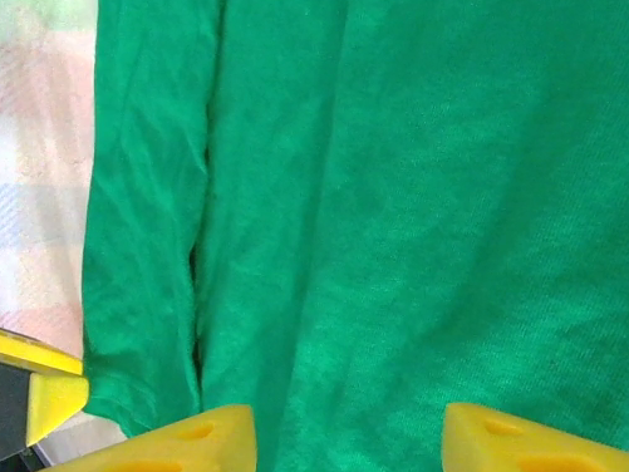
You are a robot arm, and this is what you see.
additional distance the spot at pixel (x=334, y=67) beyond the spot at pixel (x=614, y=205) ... 5.4 cm
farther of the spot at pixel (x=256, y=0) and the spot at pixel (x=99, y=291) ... the spot at pixel (x=99, y=291)
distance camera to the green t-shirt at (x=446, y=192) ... 11.9 cm
